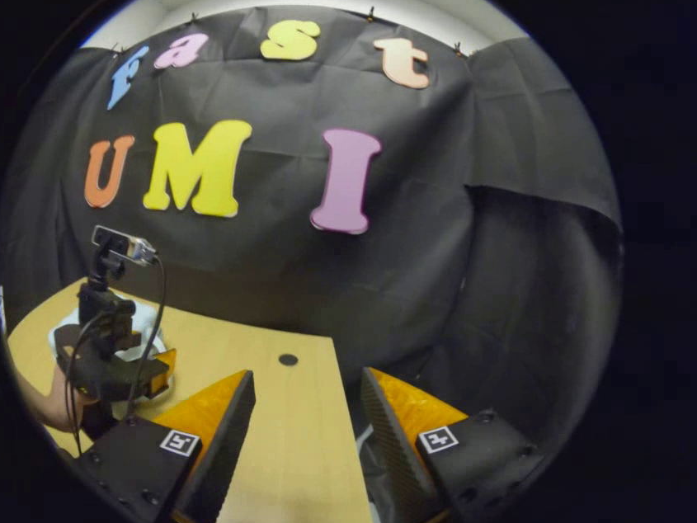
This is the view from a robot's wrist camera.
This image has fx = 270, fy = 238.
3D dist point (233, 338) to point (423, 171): 0.804 m
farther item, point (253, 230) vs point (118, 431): point (253, 230)
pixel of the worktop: (291, 443)
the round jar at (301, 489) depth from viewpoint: not in the image
